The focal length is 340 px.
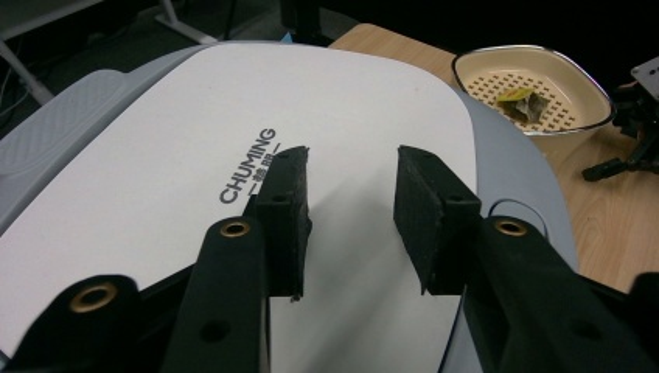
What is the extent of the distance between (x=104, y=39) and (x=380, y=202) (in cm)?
232.3

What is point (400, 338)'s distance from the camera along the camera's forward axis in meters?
0.095

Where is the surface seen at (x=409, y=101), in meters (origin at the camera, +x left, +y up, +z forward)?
(-0.036, 0.038, 0.150)

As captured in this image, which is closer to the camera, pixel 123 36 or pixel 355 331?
pixel 355 331

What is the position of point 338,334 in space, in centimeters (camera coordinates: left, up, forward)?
(-0.2, -4.2, 9.6)

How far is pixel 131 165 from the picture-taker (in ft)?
0.423

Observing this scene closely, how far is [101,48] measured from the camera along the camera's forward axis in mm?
1816

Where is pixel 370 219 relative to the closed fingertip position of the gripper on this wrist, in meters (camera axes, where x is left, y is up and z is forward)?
(-0.009, -0.015, 0.002)

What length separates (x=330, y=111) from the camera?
0.476 feet

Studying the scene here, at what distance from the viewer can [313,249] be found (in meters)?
0.106

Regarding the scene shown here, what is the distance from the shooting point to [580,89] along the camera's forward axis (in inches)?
14.24

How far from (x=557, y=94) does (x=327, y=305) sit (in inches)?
15.96

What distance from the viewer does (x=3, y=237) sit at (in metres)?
0.112

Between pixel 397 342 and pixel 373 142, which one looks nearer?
pixel 397 342

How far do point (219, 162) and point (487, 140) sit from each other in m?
0.107

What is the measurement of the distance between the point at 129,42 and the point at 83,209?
2.164 metres

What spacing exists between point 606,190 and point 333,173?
46.5cm

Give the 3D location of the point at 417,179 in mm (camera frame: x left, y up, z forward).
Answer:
(-23, 2, 88)

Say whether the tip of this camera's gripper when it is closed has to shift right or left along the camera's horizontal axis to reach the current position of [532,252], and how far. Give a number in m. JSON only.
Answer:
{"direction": "right", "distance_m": 0.034}

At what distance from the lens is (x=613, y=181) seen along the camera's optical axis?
1.428 feet

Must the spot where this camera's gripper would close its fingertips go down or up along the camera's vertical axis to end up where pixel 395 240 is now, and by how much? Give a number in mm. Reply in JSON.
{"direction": "down", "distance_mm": 21}

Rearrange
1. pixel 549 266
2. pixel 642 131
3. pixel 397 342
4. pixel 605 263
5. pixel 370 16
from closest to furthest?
pixel 549 266
pixel 397 342
pixel 605 263
pixel 642 131
pixel 370 16

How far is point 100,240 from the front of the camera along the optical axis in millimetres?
111

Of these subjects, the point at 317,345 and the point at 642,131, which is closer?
the point at 317,345

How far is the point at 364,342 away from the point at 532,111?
346 millimetres

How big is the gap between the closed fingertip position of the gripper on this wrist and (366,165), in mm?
19

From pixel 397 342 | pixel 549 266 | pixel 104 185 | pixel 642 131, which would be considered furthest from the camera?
pixel 642 131
